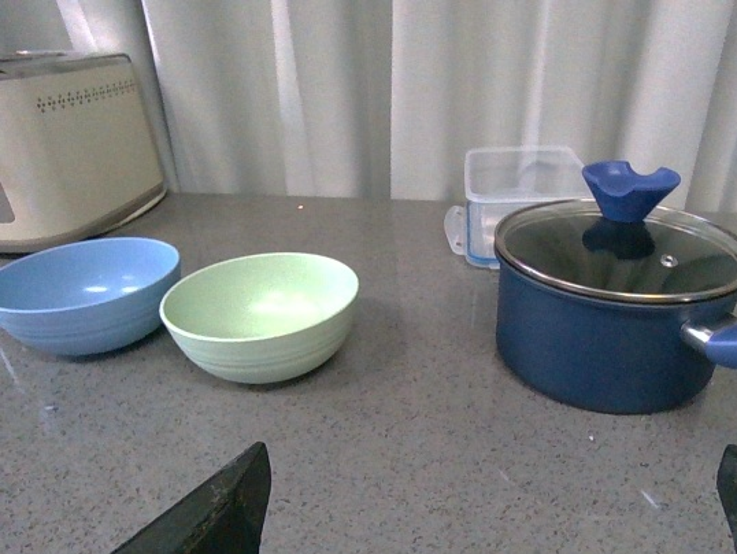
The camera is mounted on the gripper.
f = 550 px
How far is the green bowl from where the picture was taken, in m?

0.44 m.

Let me know whether the green bowl exceeds 0.09 m in width.

Yes.

